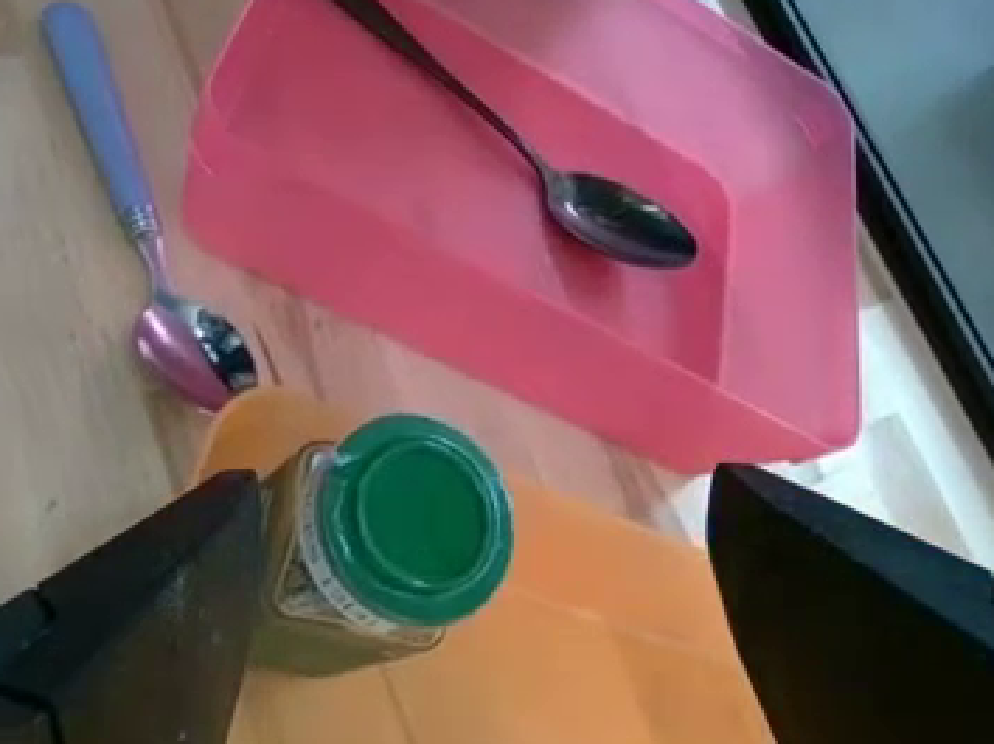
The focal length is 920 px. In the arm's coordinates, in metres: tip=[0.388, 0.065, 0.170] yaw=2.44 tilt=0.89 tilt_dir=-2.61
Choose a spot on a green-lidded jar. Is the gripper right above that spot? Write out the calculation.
Green-lidded jar: pixel (405, 532)
Where the gripper would land: (217, 689)
Error right in the picture: about 0.015 m
Error up in the picture: about 0.019 m
Picture right, in the arm's axes = (cos(yaw), sin(yaw)) = (cos(2.44), sin(2.44)) = (-0.764, 0.645)
Picture up, in the arm's axes = (-sin(yaw), cos(yaw)) = (-0.645, -0.764)
Move = error right * picture right + error up * picture up = 0.015 * (-0.764, 0.645) + 0.019 * (-0.645, -0.764) = (-0.024, -0.005) m
New position = tip + move = (0.388, 0.065) + (-0.024, -0.005) = (0.364, 0.060) m
Distance to move = sqrt((-0.024)^2 + (-0.005)^2) = 0.025 m
Lined up (within 0.02 m)? 0.025 >= 0.02, so no
